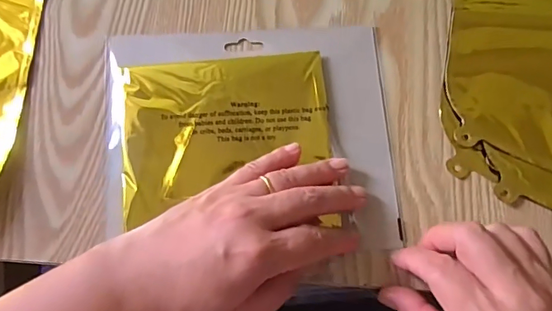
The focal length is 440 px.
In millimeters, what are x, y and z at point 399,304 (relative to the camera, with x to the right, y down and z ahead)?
(75, 91, 268)

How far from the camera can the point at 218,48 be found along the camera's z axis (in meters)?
0.32

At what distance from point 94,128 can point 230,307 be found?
0.527 ft

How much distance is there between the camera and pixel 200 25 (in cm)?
33.0

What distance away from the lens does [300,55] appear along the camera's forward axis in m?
0.32

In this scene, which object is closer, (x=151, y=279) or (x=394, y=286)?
(x=151, y=279)

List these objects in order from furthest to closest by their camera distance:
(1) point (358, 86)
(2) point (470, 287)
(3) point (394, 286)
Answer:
(1) point (358, 86) > (3) point (394, 286) > (2) point (470, 287)

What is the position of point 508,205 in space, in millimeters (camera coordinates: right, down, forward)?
(158, 34, 299)

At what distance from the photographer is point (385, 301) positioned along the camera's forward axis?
27.3 cm

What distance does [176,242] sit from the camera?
0.24m

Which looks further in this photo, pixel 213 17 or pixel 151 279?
pixel 213 17

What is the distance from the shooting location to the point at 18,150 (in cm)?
30.1

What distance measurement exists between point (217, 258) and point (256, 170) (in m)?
0.07

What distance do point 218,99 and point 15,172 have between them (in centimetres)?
14.6

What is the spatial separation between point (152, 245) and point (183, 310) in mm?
38

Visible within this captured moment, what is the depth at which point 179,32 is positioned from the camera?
12.89 inches

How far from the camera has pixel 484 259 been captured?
23.1 cm

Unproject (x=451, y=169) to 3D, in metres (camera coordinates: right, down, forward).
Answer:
(0.121, 0.010, 0.305)

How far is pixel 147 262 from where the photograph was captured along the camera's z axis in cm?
23.3

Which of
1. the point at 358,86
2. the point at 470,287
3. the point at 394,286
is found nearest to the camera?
the point at 470,287

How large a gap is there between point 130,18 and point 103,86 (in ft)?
0.20

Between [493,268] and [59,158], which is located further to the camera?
[59,158]

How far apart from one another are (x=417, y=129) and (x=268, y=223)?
0.455 feet
